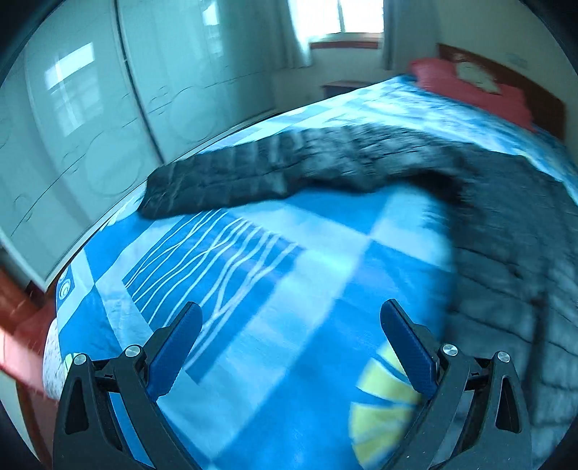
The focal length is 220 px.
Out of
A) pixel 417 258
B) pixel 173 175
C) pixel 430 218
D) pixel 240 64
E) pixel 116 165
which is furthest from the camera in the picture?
pixel 240 64

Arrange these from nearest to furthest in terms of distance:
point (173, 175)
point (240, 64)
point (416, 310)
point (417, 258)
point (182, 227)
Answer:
point (416, 310)
point (417, 258)
point (182, 227)
point (173, 175)
point (240, 64)

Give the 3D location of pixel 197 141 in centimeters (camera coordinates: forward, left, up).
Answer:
(161.9, 80.4, 85.1)

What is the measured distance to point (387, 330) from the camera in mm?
96

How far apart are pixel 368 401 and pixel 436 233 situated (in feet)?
0.556

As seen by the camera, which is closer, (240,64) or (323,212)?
(323,212)

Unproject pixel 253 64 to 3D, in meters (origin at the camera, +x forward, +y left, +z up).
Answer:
(1.638, 0.379, 1.740)

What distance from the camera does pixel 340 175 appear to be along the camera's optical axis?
0.765 feet

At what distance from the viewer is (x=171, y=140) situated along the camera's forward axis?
143.4cm

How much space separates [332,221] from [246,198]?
0.338 ft

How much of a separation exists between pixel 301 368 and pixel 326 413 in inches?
1.43

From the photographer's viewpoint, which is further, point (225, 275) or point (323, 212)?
point (323, 212)

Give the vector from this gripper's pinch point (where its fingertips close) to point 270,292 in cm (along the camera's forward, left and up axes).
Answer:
(4.3, 1.7, -0.5)

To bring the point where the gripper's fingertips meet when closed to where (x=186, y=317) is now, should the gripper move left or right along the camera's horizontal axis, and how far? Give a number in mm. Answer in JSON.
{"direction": "left", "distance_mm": 49}

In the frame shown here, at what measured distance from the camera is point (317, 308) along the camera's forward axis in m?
0.161

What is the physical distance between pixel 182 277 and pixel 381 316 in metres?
0.172

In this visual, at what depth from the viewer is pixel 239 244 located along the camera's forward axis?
8.29 inches

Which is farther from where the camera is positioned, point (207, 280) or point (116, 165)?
point (116, 165)

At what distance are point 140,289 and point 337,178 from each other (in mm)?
242

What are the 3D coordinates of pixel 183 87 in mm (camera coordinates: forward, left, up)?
(1277, 851, 1209)

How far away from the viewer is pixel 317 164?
0.243 meters

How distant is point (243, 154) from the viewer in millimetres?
314

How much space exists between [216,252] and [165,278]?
5.9 cm

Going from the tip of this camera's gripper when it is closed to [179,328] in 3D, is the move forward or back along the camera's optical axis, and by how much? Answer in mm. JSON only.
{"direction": "back", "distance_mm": 48}

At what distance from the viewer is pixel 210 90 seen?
1.471m

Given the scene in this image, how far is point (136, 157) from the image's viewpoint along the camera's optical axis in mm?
1260

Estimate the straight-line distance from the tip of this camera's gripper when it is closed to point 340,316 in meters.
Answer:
0.047
